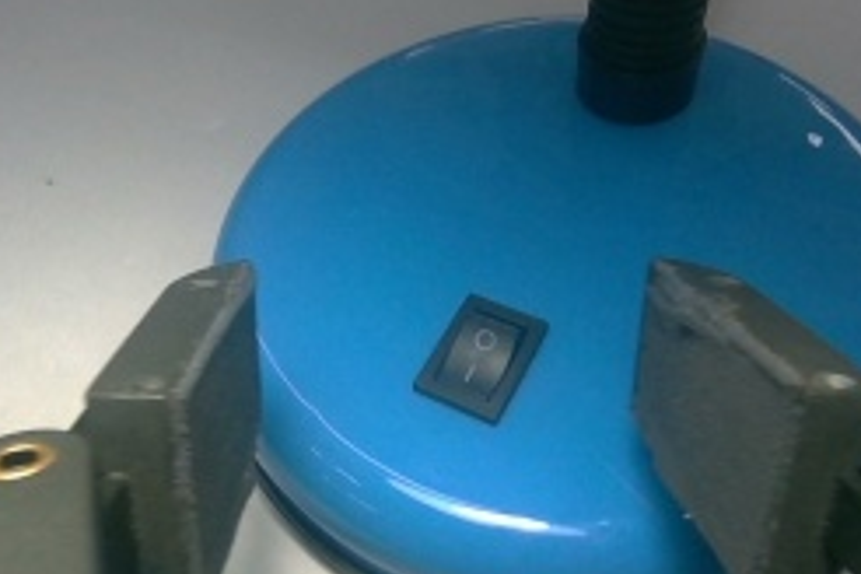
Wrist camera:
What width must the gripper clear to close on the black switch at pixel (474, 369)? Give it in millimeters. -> about 14 millimeters
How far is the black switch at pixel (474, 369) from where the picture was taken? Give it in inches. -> about 4.9 inches
